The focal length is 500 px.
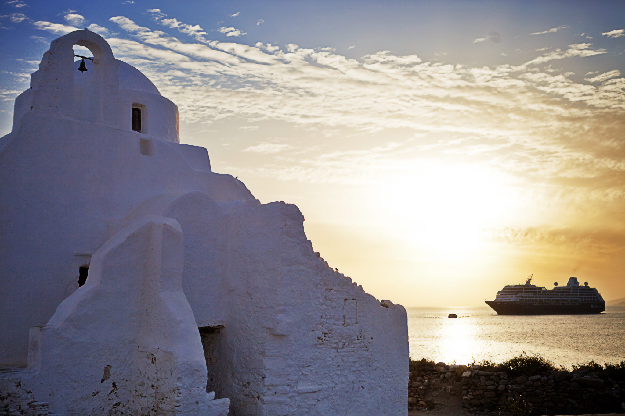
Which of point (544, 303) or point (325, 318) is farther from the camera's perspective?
point (544, 303)

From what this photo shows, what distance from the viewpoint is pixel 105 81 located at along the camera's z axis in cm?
1185

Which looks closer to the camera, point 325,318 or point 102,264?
point 102,264

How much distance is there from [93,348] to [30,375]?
1027 mm

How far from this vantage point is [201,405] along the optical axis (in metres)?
8.68

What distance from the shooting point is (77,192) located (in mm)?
10617

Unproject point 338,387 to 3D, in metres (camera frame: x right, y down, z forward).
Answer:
(0.57, 3.89, 10.80)

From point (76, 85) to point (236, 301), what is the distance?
282 inches

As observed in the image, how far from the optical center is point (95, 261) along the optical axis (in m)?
9.20

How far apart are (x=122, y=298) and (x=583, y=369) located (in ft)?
53.6

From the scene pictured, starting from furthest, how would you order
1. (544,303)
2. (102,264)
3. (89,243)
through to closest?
(544,303)
(89,243)
(102,264)

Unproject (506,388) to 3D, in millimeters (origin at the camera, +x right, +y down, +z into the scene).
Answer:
(6645, 6190, 17125)

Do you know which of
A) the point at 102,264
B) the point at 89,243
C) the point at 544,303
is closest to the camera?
the point at 102,264

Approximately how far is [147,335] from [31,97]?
5.63m

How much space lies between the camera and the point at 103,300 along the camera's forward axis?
348 inches

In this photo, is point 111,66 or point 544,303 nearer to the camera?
point 111,66

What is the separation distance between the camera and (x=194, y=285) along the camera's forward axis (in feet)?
34.4

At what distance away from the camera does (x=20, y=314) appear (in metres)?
9.65

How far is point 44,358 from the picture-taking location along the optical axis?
8062mm

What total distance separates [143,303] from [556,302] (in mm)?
81602

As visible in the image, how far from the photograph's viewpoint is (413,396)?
58.7 feet

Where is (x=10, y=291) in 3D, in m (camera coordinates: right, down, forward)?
(-5.80, 1.61, 9.61)

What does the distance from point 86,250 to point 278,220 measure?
4080mm
